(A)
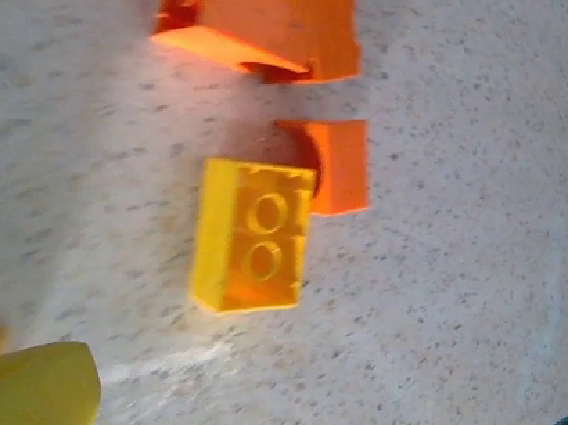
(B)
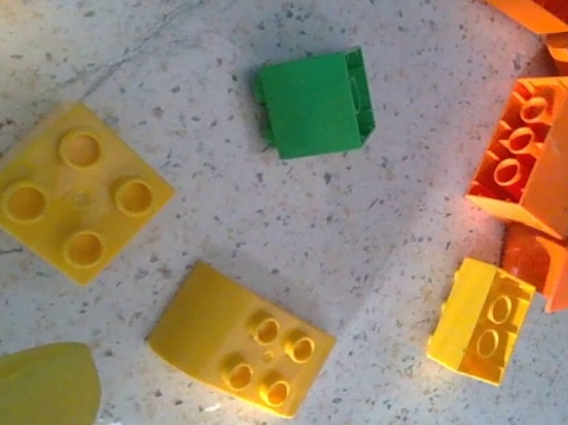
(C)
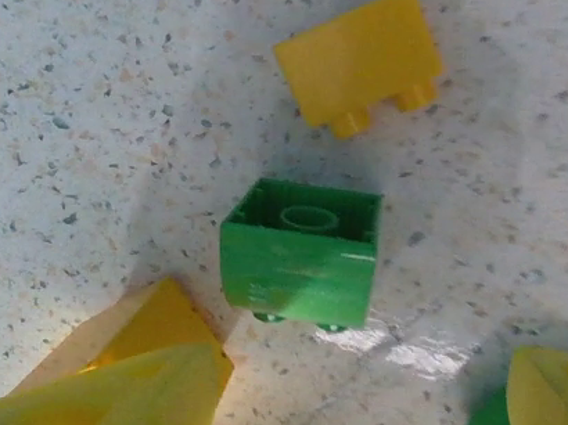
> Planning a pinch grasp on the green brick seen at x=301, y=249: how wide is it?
0.031m
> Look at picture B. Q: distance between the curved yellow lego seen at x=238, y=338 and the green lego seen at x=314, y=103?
0.079m
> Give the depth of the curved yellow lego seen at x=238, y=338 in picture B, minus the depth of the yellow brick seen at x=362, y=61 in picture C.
0.060m
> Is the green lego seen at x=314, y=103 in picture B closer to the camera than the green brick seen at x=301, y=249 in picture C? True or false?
false
